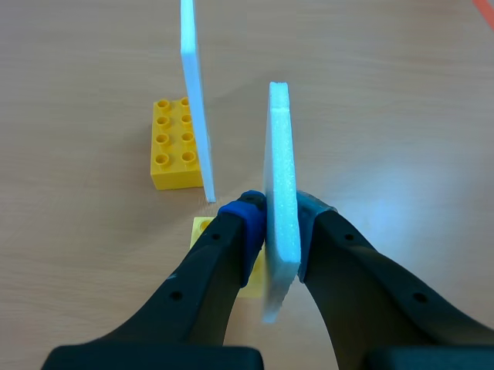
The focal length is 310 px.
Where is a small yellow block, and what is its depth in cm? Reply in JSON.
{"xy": [175, 169], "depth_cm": 17.1}
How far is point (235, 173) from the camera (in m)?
0.20
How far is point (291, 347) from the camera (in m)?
0.15
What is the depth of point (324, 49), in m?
0.28
